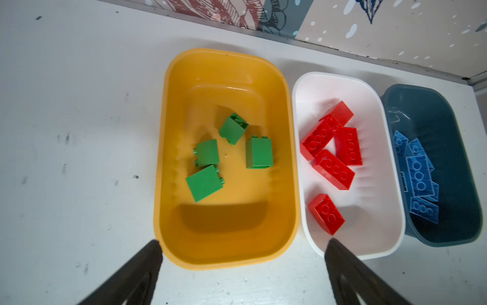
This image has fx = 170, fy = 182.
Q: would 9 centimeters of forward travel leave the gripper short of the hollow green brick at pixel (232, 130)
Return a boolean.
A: true
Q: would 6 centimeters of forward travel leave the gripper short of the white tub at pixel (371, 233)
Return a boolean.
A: true
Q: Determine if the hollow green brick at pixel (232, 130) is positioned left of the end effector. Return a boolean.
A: true
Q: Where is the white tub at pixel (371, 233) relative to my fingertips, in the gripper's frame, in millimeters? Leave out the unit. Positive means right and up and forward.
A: 200, -139, 117
